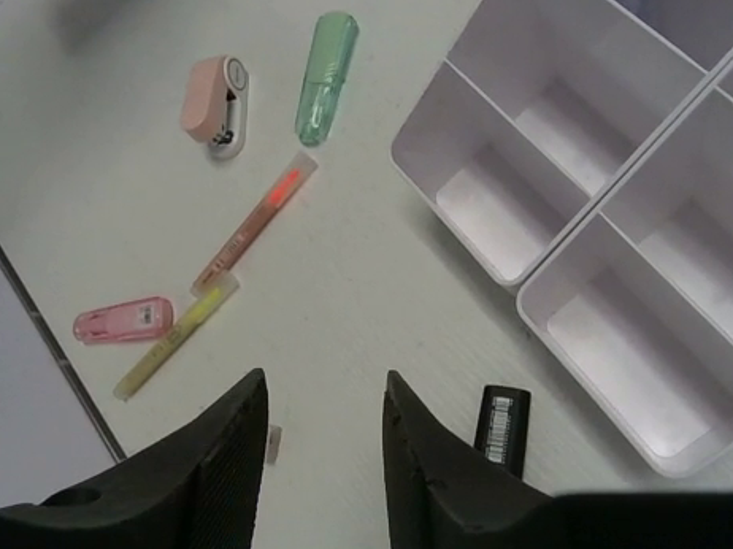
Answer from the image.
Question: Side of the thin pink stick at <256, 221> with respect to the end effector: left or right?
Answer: left

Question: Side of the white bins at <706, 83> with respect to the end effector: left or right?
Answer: right

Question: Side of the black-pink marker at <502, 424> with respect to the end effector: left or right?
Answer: right

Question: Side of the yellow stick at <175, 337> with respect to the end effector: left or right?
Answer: left

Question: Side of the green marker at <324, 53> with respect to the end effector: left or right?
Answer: left

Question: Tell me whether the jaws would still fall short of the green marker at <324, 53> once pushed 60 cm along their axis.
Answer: nope

